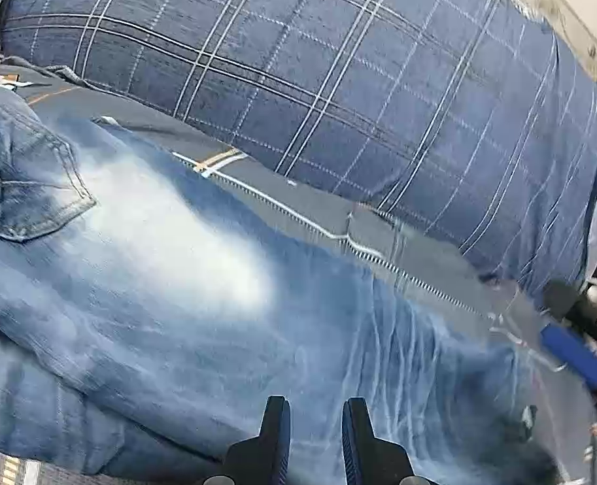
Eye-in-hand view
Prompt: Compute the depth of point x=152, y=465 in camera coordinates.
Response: 15.6 cm.

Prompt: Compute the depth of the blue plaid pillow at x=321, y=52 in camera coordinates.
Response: 47.4 cm.

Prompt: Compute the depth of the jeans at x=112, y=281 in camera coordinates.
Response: 19.3 cm.

